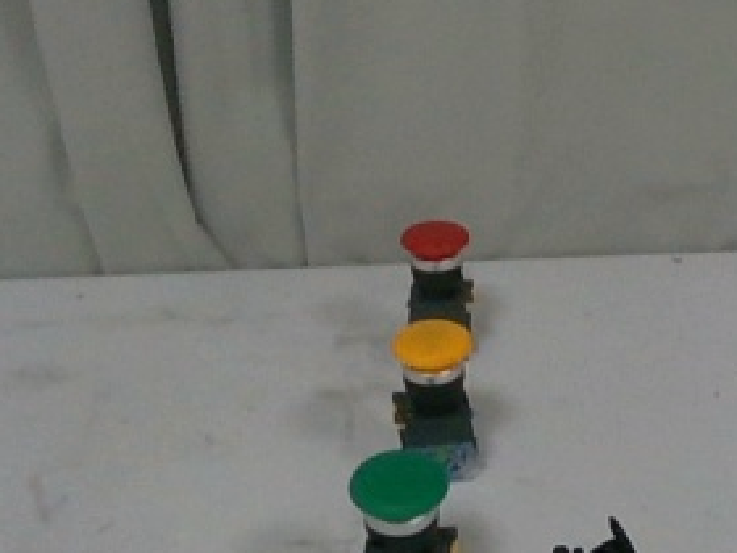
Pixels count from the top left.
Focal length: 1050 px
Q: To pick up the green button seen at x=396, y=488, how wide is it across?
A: 1.5 inches.
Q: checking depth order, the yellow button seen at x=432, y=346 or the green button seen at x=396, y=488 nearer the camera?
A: The green button.
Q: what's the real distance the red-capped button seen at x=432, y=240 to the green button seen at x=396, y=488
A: 8.2 inches.
